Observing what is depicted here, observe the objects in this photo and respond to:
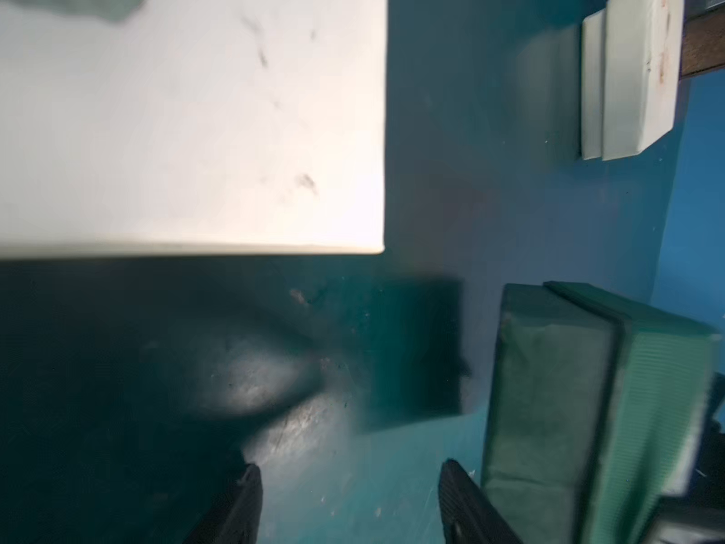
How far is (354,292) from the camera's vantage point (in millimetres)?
114

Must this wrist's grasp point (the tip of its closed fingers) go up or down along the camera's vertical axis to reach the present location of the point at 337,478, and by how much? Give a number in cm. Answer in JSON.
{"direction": "down", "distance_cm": 2.2}

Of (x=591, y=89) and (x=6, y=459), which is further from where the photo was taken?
(x=591, y=89)

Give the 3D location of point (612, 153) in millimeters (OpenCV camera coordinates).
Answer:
(171, -76, 219)

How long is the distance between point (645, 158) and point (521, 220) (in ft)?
0.937

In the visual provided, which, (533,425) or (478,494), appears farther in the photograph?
(533,425)

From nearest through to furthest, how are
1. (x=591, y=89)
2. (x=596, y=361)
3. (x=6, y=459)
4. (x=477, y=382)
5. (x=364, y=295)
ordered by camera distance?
1. (x=6, y=459)
2. (x=596, y=361)
3. (x=364, y=295)
4. (x=477, y=382)
5. (x=591, y=89)

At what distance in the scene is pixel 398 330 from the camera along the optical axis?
131 millimetres

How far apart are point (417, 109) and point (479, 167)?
0.162ft

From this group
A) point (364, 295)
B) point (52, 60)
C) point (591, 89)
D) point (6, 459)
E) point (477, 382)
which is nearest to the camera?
point (52, 60)

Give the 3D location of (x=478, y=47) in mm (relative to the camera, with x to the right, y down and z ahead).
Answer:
(52, -95, 145)

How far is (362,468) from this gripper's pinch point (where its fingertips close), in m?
0.041

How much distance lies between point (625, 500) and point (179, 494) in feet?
0.425

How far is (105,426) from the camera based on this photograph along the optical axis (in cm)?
7.0

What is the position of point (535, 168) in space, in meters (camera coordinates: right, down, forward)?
(0.106, -0.059, 0.194)

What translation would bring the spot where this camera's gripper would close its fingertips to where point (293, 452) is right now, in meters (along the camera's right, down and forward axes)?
(-0.021, 0.005, 0.011)

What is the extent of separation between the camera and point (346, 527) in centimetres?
12.4

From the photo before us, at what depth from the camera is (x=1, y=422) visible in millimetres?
59

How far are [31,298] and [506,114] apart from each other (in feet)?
0.645

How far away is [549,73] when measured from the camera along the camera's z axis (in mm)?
191

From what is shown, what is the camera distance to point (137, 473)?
75mm

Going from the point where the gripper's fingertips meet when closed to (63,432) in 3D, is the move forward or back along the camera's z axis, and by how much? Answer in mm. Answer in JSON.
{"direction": "back", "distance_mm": 28}

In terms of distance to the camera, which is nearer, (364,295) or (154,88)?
(154,88)

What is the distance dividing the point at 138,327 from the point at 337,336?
0.061 metres

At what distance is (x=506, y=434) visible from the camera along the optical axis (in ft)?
0.342

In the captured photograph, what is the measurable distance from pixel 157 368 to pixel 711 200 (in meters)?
0.698

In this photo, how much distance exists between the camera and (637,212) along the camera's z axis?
1.194ft
